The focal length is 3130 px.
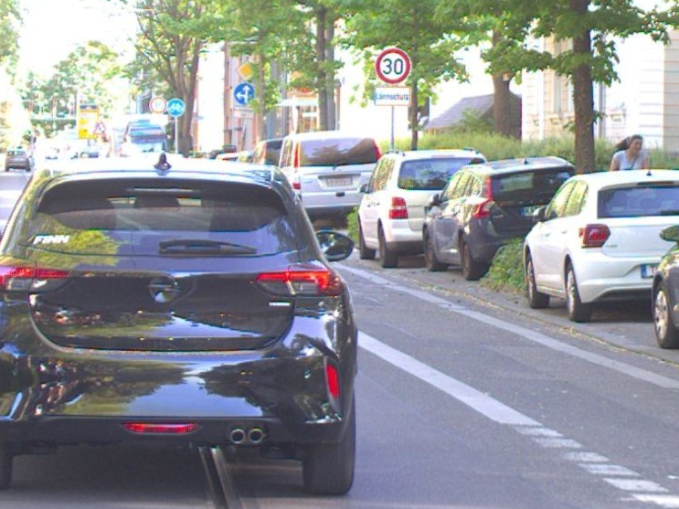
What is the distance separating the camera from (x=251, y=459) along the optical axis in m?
12.8

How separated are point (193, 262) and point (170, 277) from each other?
110 millimetres

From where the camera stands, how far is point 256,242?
12.9 meters

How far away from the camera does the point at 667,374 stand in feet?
74.1

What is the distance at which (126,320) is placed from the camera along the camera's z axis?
41.5 ft

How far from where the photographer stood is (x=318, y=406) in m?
12.6

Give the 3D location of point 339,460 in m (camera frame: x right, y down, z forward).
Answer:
(0.00, 0.85, 13.04)

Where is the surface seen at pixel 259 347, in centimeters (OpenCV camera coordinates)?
(-32, 37, 1267)

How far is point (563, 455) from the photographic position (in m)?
15.9

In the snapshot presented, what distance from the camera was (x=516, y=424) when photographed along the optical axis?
17558 millimetres

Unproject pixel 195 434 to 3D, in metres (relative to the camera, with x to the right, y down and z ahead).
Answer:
(-0.58, 0.71, 12.56)

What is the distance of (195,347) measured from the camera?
12599mm

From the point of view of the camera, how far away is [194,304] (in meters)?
12.7
